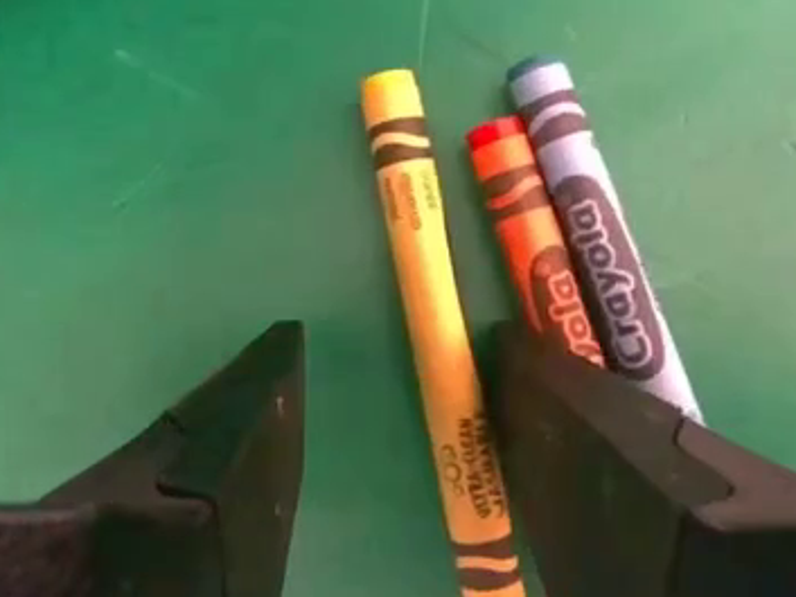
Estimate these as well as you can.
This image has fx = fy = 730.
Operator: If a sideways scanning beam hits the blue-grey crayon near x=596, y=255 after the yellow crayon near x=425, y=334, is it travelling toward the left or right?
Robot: right
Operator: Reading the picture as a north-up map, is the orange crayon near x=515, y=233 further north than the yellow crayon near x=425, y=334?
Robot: yes
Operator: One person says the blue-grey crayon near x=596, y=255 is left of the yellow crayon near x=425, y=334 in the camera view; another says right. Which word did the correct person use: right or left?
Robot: right
